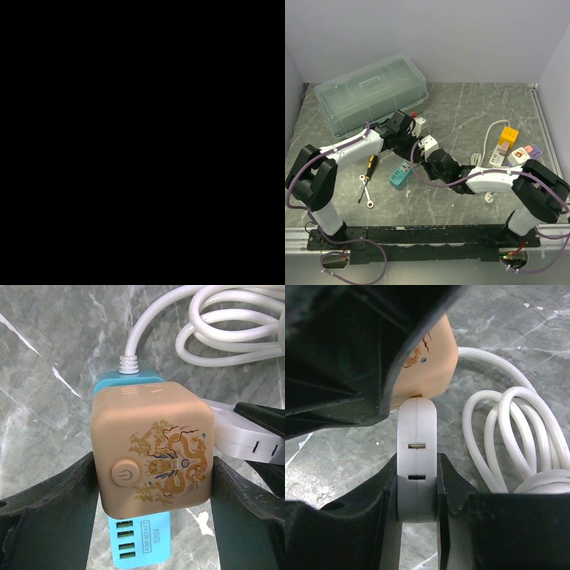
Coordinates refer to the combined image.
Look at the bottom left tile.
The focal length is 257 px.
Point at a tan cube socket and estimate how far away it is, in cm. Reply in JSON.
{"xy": [154, 433], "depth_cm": 11.3}
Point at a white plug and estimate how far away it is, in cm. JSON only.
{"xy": [249, 436], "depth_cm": 13.1}
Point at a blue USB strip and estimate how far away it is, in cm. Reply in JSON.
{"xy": [139, 546], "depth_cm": 20.6}
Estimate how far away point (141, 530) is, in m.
0.20
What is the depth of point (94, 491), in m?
0.13
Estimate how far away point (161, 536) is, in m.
0.21
